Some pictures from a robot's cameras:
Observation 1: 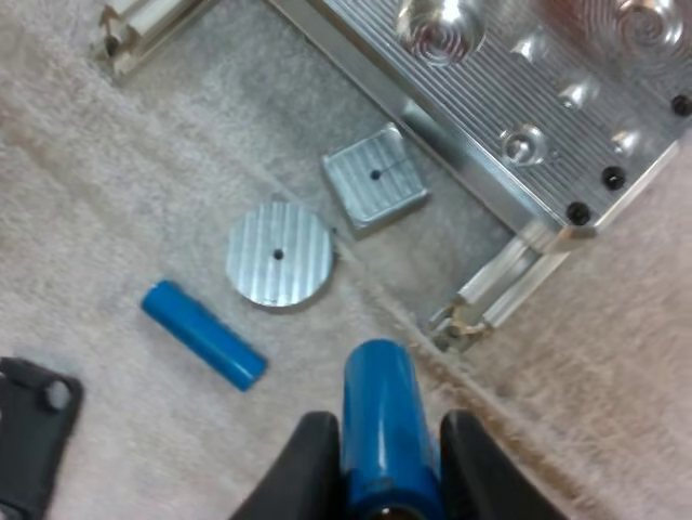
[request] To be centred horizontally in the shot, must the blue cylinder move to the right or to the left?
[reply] right
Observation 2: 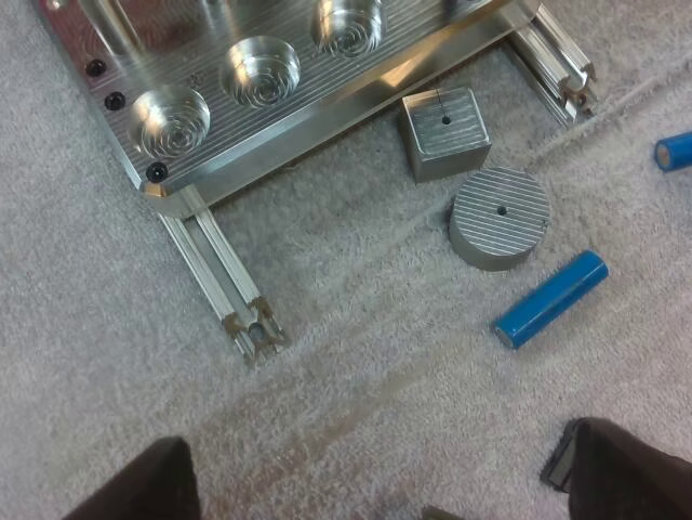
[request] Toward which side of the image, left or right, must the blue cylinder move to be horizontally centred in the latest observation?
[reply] left
